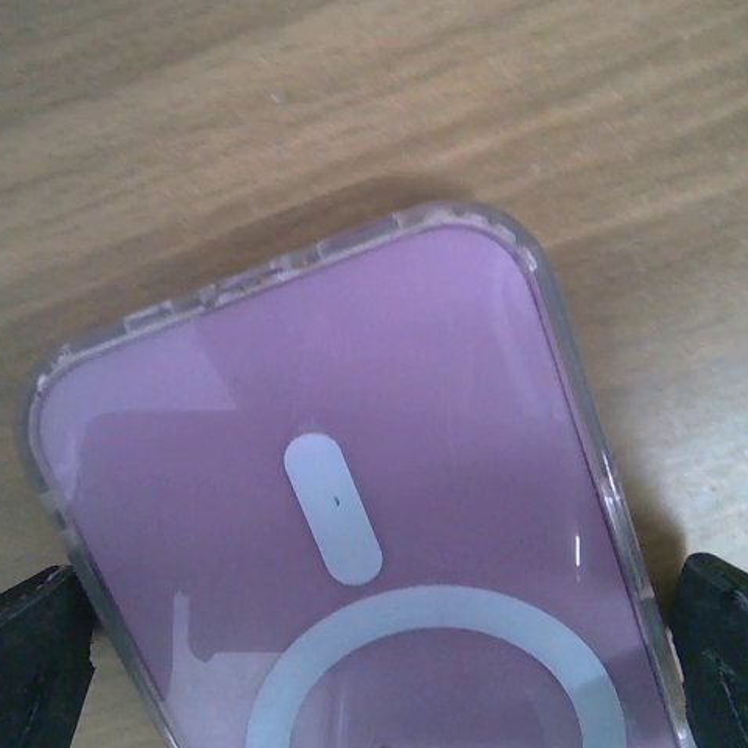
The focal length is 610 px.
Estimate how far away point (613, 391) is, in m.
0.087
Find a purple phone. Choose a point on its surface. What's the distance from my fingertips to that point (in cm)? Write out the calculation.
Where the fingertips would meet: at (378, 599), depth ≈ 9.5 cm
Purple phone: at (332, 494), depth ≈ 7.8 cm
Forward = object depth - fingertip depth = 7.8 - 9.5 = -1.7 cm
Right of the fingertips ≈ -0.6 cm
Down from the fingertips ≈ -2.0 cm
Straight-line distance = √(forward² + right² + down²) = √((-1.7)² + (-0.6)² + (-2.0)²) = 2.7 cm
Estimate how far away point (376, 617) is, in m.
0.082
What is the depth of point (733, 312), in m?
0.085
